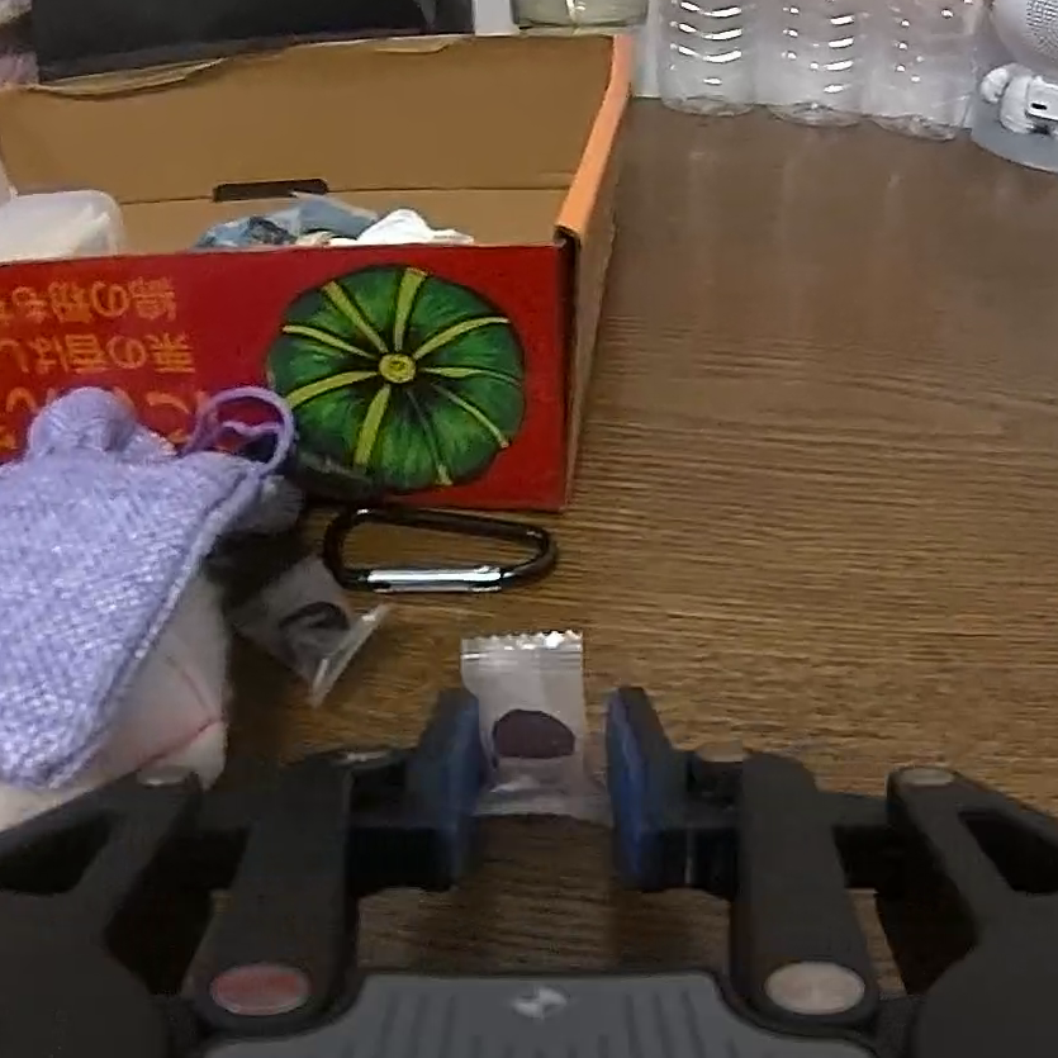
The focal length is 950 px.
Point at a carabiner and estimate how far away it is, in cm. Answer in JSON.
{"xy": [409, 573], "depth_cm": 20.8}
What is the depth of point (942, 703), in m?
0.179
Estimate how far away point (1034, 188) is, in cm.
43.7
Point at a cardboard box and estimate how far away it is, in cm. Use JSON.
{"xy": [430, 373], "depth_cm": 20.5}
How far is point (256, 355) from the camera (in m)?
0.207
